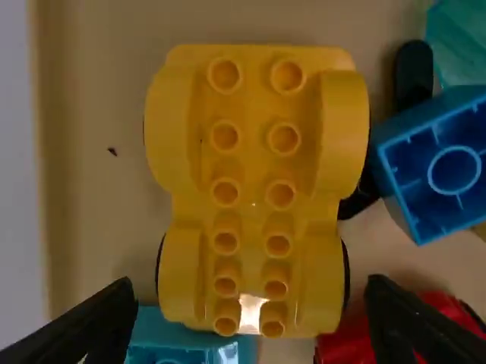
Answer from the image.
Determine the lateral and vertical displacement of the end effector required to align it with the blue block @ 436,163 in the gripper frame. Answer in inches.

2.1 in right, 1.6 in up

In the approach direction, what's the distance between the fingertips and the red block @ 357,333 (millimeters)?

6 mm

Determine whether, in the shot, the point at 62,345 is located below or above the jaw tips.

below

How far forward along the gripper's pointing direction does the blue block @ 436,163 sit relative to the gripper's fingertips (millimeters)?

8 mm

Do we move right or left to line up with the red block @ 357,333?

right

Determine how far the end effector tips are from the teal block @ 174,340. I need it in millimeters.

40 mm

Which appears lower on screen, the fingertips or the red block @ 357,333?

the red block @ 357,333

